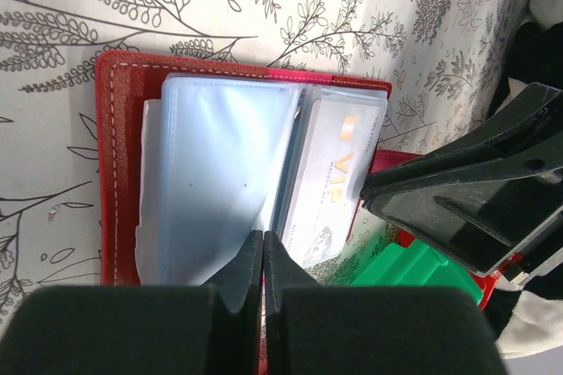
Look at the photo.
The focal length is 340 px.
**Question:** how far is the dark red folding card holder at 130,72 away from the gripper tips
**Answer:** About 86mm

